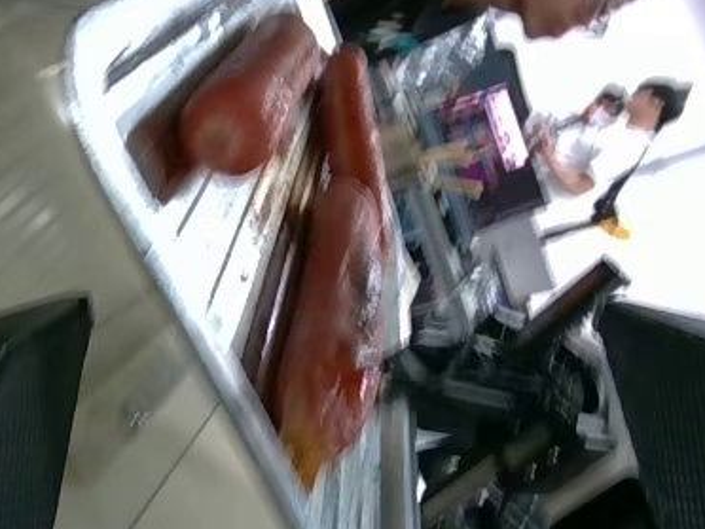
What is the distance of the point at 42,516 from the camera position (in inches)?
3.20

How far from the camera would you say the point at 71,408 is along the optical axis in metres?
0.094

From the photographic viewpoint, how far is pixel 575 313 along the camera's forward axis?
0.276 metres

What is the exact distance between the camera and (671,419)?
88 millimetres

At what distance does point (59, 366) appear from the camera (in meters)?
0.088

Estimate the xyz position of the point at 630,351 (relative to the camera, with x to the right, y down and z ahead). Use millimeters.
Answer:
(35, 11, 99)

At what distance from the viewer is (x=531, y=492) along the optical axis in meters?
0.257

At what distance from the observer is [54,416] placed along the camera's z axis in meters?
0.086

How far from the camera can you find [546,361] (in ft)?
0.896

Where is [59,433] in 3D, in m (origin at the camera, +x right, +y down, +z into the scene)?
(-0.036, 0.021, 0.089)

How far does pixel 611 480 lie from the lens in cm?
25.0

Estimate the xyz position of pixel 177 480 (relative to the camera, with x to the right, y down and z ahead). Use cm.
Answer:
(-6.0, 7.3, 25.0)
